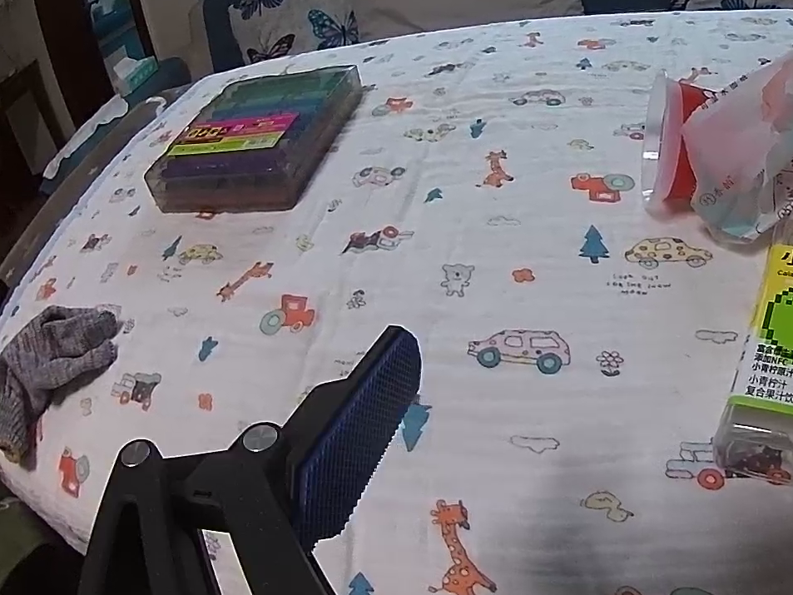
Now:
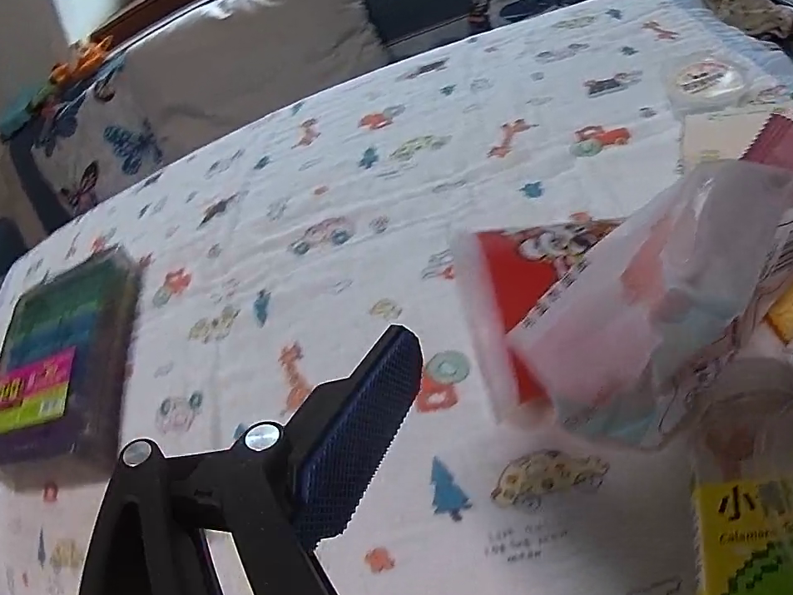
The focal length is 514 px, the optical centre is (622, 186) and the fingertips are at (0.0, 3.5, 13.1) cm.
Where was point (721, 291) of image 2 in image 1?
out of view
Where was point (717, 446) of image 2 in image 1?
[791, 232]
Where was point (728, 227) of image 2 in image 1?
out of view
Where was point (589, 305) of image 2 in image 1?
[741, 106]
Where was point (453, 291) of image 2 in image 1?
[634, 144]
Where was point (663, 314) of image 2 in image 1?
[780, 124]
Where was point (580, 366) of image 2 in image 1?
[721, 153]
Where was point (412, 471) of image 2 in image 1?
[571, 229]
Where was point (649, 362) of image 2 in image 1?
[763, 168]
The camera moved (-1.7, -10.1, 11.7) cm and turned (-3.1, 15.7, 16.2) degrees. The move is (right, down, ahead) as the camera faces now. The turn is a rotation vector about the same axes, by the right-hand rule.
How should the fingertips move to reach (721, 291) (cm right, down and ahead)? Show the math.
Match in image 1: out of view, so can't triangulate
Depth by eye ~ 14.9 cm
Right of the camera = (x - centre x) * depth / focal length = (721 - 622) * 14.9 / 514 = 2.9 cm
Down from the camera = (y - centre y) * depth / focal length = (291 - 186) * 14.9 / 514 = 3.0 cm
Offset = (right, down, depth) - fingertips = (2.9, 3.0, 14.9) - (0.0, 3.5, 13.1) = (2.9, -0.5, 1.8) cm
If I closed now, would that point be between the fingertips? no
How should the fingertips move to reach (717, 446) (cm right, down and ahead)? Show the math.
Match in image 1: (791, 232)
Lens distortion: too large to triangulate
Depth by eye ~ 16.7 cm
Right of the camera ~ 3.5 cm
Down from the camera ~ 9.4 cm
Offset = (right, down, depth) - fingertips = (3.5, 9.4, 16.7) - (0.0, 3.5, 13.1) = (3.5, 5.9, 3.6) cm
If I closed now, would that point be between the fingertips? no
